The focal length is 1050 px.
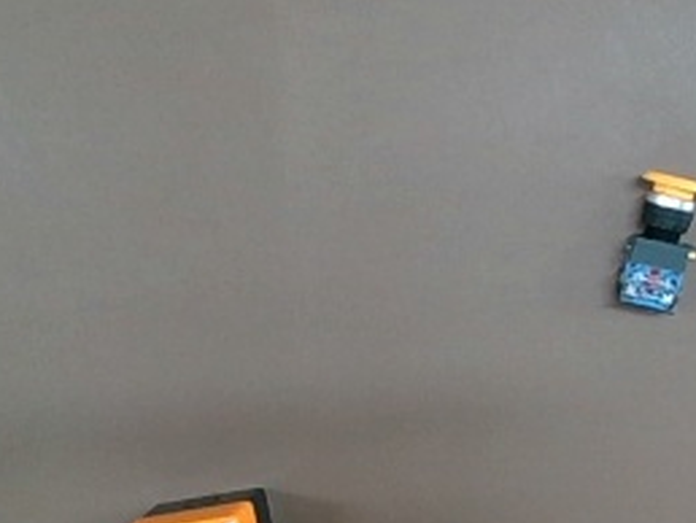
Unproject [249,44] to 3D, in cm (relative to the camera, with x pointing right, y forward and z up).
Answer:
(-5.5, 63.9, 12.6)

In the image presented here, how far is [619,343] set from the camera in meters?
0.609

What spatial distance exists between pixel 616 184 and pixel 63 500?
0.393 m

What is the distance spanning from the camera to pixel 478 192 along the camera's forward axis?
619 millimetres

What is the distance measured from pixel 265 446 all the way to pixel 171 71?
231 mm

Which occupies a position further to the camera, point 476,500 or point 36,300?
point 36,300

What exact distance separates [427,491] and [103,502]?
0.665ft

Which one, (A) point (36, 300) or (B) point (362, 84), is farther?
(A) point (36, 300)

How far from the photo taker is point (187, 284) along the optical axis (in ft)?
2.146

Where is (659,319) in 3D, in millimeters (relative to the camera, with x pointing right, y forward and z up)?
(185, 604, -34)

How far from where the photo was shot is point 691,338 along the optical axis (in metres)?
0.601

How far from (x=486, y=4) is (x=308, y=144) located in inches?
5.22

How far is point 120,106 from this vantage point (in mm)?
655

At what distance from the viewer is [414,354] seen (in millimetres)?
631

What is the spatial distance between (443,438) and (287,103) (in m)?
0.220

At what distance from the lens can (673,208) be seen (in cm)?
57.4

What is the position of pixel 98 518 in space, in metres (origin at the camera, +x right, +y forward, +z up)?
(-0.154, 0.672, -0.162)

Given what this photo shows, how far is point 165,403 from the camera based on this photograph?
26.01 inches

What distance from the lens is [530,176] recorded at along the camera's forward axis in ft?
2.012

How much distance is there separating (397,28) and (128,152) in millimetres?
177
